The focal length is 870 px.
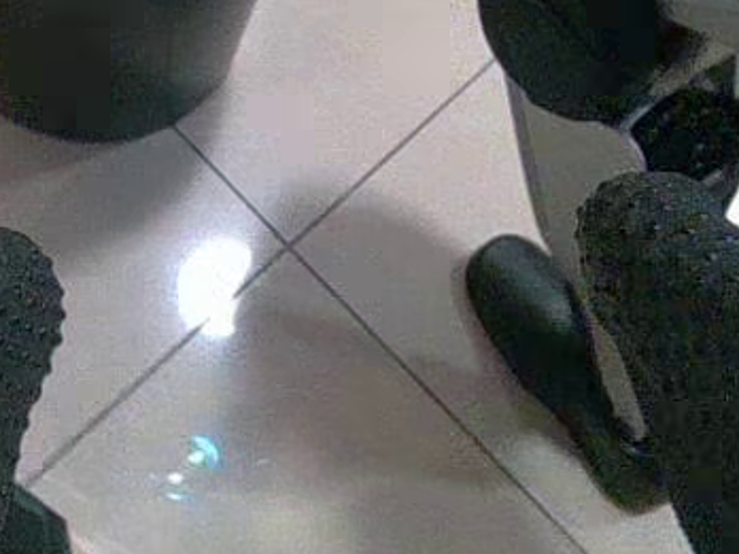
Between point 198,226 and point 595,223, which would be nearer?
point 595,223

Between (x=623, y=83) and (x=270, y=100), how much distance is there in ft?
1.104

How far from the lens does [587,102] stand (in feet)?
1.120

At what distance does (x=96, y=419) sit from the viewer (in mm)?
524

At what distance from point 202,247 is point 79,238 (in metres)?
0.082

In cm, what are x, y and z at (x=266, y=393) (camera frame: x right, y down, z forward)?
(-6.8, 7.6, 56.0)

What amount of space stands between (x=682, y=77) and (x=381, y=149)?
0.315 metres

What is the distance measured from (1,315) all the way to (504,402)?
53.5 cm

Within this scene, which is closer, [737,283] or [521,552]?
[737,283]

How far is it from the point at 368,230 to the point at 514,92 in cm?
23.4

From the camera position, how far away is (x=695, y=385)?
85 mm

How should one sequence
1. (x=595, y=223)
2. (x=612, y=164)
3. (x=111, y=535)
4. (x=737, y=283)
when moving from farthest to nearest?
(x=111, y=535), (x=612, y=164), (x=595, y=223), (x=737, y=283)

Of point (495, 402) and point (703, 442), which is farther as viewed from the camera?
point (495, 402)

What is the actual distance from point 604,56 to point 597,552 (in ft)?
1.221

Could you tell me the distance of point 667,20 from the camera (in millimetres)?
303

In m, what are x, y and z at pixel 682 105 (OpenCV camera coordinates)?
(0.121, -0.067, 0.349)

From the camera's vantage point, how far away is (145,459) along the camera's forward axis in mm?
526

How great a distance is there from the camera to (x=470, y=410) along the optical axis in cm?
59.1

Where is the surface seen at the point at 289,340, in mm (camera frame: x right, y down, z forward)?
(-54, 43, 575)

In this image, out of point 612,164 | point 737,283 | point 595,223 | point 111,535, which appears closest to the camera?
point 737,283

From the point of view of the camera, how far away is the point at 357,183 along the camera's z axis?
61.7cm

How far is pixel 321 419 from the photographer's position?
1.851 feet

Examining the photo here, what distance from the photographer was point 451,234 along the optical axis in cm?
62.3
